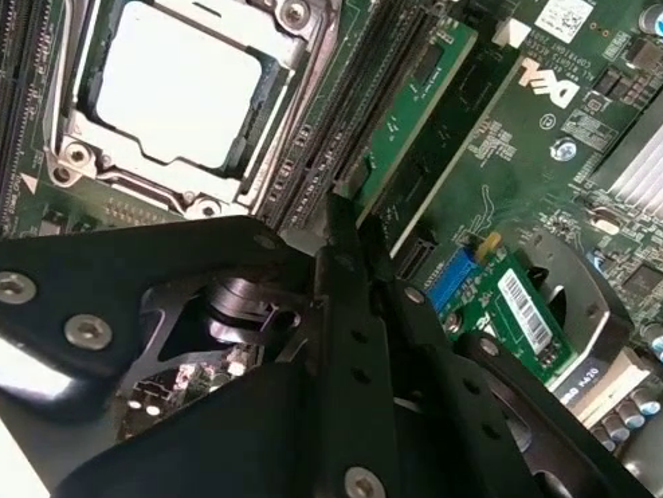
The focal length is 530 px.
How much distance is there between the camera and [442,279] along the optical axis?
20.0cm

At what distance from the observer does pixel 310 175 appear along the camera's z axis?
17.9 centimetres

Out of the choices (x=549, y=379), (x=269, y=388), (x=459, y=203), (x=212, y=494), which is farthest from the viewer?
(x=459, y=203)

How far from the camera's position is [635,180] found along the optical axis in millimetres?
172

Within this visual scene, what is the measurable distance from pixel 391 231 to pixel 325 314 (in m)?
0.073

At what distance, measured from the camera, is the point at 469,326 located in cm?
17.6

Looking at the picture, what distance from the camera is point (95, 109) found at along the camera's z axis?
163 mm

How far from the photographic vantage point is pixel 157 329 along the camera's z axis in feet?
0.323

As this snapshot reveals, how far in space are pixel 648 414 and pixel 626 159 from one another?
12.6cm

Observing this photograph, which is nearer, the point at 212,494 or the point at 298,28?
the point at 212,494

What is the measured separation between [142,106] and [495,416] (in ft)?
0.436

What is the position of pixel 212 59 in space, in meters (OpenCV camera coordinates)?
(-0.035, -0.056, 0.156)

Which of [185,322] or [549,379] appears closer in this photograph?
[185,322]

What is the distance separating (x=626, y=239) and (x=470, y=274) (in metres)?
0.060

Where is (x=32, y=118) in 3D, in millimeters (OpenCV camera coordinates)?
(-98, -43, 169)

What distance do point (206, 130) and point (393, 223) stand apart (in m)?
0.066

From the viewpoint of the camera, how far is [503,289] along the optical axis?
0.552 feet

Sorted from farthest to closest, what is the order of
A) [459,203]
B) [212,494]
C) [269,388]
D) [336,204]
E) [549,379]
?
1. [459,203]
2. [336,204]
3. [549,379]
4. [269,388]
5. [212,494]

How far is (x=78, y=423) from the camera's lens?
0.071 metres

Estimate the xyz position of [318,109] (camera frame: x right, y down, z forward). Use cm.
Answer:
(-0.4, -4.4, 16.9)

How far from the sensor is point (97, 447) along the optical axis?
71 millimetres

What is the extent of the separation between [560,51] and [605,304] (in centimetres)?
7.9

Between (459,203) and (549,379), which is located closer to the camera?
(549,379)
